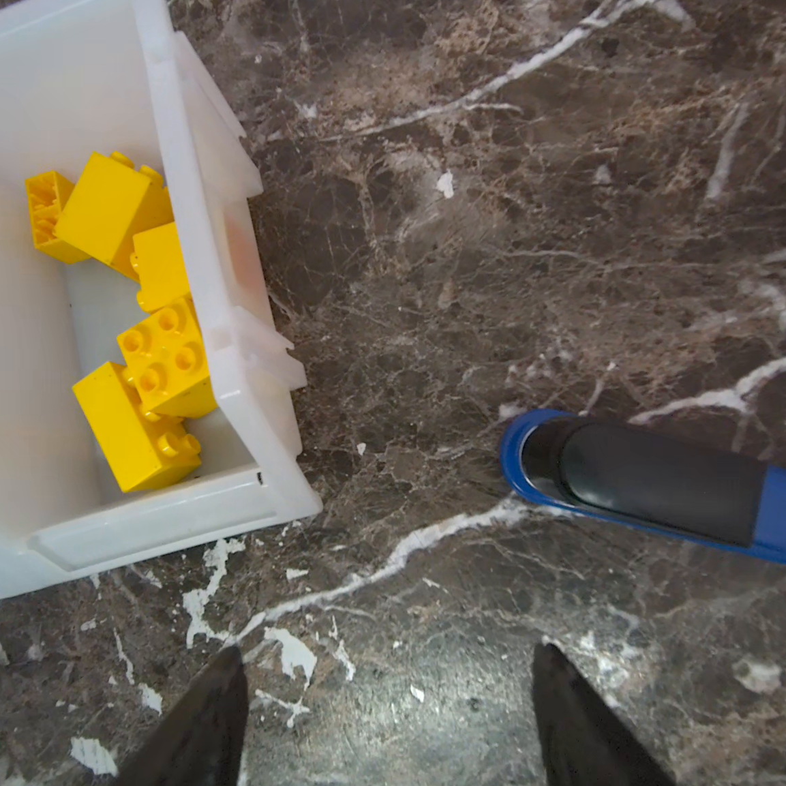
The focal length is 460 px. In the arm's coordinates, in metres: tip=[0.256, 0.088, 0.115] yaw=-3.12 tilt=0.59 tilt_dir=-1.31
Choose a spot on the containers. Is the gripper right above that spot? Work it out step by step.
Containers: at (232, 297)
Going straight down, the gripper lands at: (421, 559)
Gap right in the image ≈ -0.051 m
Gap up in the image ≈ 0.087 m
Image right, in the arm's axes = (cos(yaw), sin(yaw)) = (cos(-3.12), sin(-3.12)) = (-1.000, -0.022)
Image up, in the arm's axes = (-sin(yaw), cos(yaw)) = (0.022, -1.000)
Move = gap right * image right + gap up * image up = -0.051 * (-1.000, -0.022) + 0.087 * (0.022, -1.000) = (0.053, -0.086) m
New position = tip + move = (0.256, 0.088) + (0.053, -0.086) = (0.309, 0.002) m
Distance to move = sqrt(0.053^2 + (-0.086)^2) = 0.101 m
Lined up (within 0.02 m)? 0.101 >= 0.02, so no
